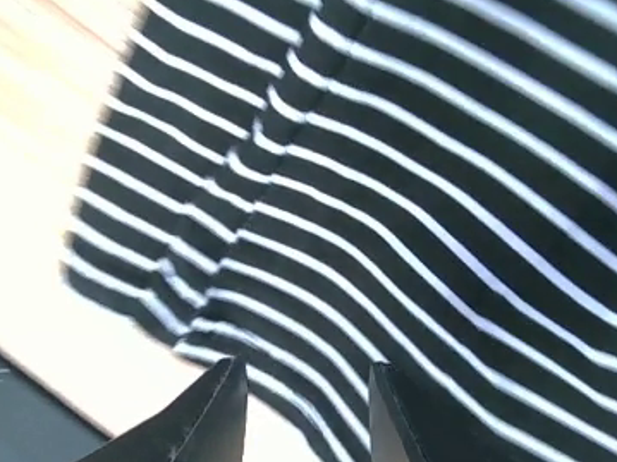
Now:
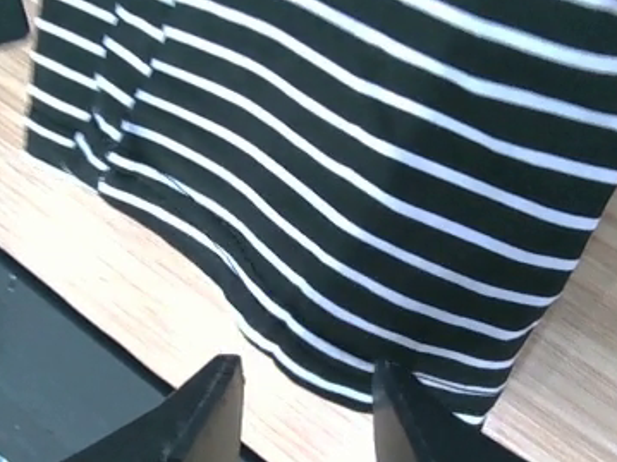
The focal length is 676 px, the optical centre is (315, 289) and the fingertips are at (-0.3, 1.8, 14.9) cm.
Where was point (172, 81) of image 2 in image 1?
[263, 252]
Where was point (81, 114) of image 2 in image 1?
[144, 265]
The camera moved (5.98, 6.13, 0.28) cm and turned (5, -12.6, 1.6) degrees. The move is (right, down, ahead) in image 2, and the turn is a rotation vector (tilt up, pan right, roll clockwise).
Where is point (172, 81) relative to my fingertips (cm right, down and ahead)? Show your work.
Same point in image 1: (263, 252)
Lens distortion: small
With the camera's turn undone = (263, 252) rotated by (-5, 12.6, -1.6) degrees = (412, 311)
Parallax in x = 412 - 172 = 240 px
Pixels from centre = 412 - 315 = 97 px
Depth = (focal length × move right - pixels from centre × move ahead) / parallax = (676 × 5.98 - 97 × 0.28) / 240 = (4042.48 - 27.16) / 240 = 4015.32 / 240 = 16.7 cm
Right of the camera = (x - centre x) × depth / focal length = (172 - 315) × 16.7 / 676 = -3.5 cm
Down from the camera = (y - centre y) × depth / focal length = (81 - 289) × 16.7 / 676 = -5.1 cm
Offset = (right, down, depth) - fingertips = (-3.5, -5.1, 16.7) - (-0.3, 1.8, 14.9) = (-3.2, -6.9, 1.8) cm
Would closing now pinch that exact spot? no
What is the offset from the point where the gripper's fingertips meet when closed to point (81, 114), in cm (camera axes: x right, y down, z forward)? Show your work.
Same point in image 1: (144, 265)
Lens distortion: small
With the camera's turn undone = (144, 265) rotated by (-5, 12.6, -1.6) degrees = (296, 327)
Parallax in x = 296 - 81 = 215 px
Pixels from centre = 296 - 315 = -19 px
Depth = (focal length × move right - pixels from centre × move ahead) / parallax = (676 × 5.98 - (-19) × 0.28) / 215 = (4042.48 - (-5.32)) / 215 = 4047.8 / 215 = 18.8 cm
Right of the camera = (x - centre x) × depth / focal length = (81 - 315) × 18.8 / 676 = -6.5 cm
Down from the camera = (y - centre y) × depth / focal length = (114 - 289) × 18.8 / 676 = -4.9 cm
Offset = (right, down, depth) - fingertips = (-6.5, -4.9, 18.8) - (-0.3, 1.8, 14.9) = (-6.2, -6.7, 3.9) cm
Would closing now pinch that exact spot? no
